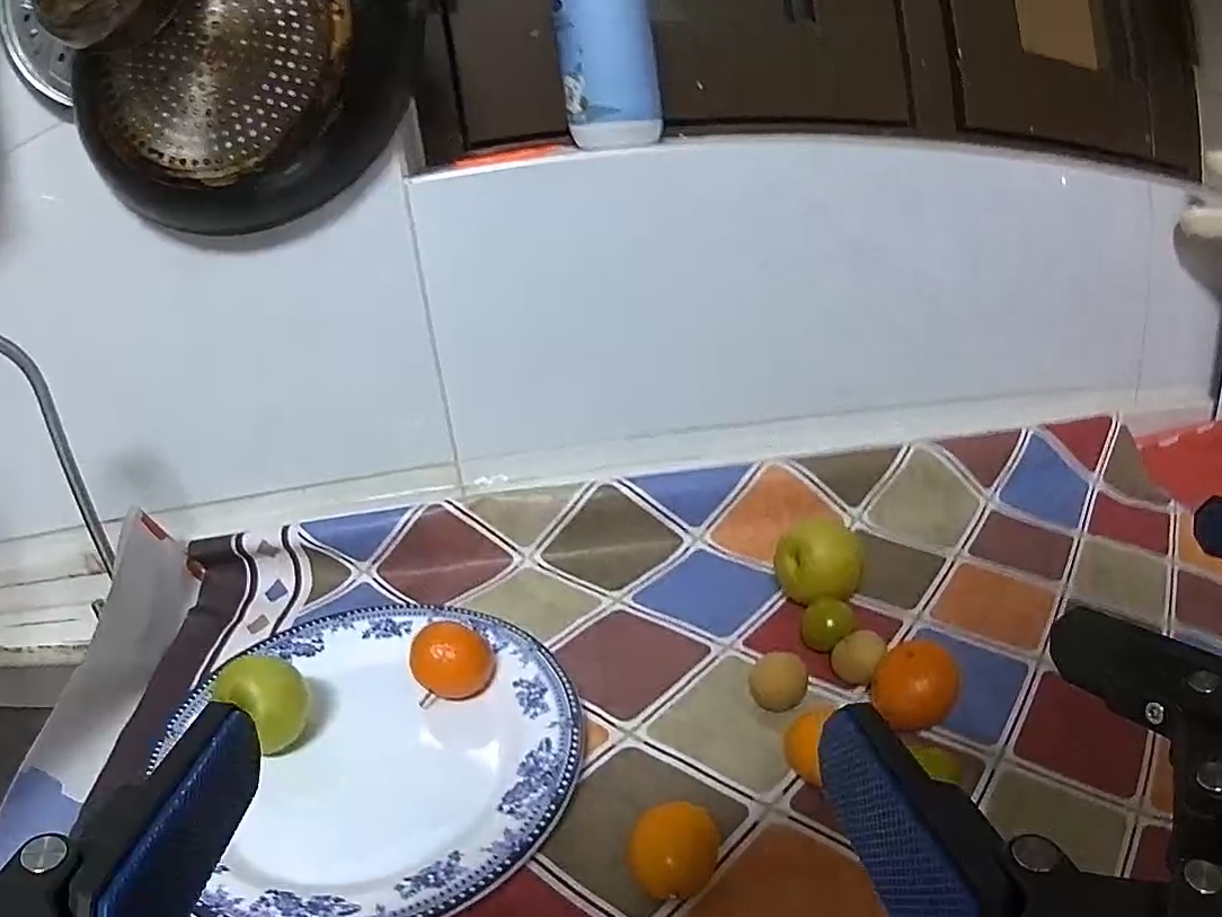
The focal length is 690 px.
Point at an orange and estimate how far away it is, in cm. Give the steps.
Pixel: (452, 661)
Endpoints: (409, 652), (496, 670)
Span in pixels = √((496 - 409)² + (670 - 652)²) = 89 px
True span ≈ 4.2 cm
Depth = focal length × true span / span in pixels = 690 × 4.2 / 89 = 32.6 cm
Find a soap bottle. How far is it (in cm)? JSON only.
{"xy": [604, 51], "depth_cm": 34.4}
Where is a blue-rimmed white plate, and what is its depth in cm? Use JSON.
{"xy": [435, 864], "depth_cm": 24.3}
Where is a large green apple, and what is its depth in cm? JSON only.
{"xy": [821, 556], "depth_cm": 34.1}
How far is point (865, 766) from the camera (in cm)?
9.0
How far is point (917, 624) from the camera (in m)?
0.33
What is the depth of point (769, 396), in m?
0.44
